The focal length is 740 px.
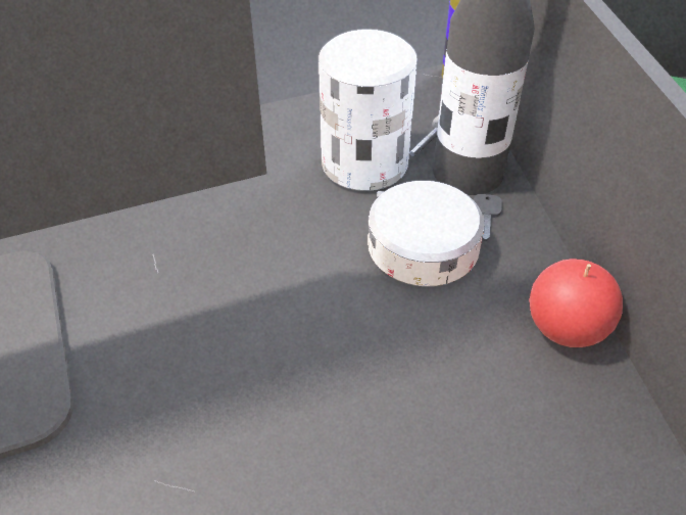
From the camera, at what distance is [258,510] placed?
0.428 metres

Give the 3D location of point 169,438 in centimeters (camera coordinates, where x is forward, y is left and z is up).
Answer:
(45.9, 10.8, -11.3)

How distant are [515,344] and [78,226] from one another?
349 millimetres

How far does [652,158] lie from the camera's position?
1.436 feet

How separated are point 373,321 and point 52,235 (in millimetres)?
264

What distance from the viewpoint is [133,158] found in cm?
42.8

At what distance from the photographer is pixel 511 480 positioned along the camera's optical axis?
441mm

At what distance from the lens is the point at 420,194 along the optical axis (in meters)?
0.559

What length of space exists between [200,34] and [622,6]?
1.386ft

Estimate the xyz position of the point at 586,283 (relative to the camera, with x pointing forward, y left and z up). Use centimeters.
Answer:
(47.3, -15.6, -1.7)

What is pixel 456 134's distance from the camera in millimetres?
572

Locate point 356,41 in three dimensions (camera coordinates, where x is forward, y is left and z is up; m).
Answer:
(0.566, -0.011, 0.166)

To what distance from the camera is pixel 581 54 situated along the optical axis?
1.646ft

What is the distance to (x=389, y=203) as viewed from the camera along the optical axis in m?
0.552

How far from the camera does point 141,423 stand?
46.6 cm
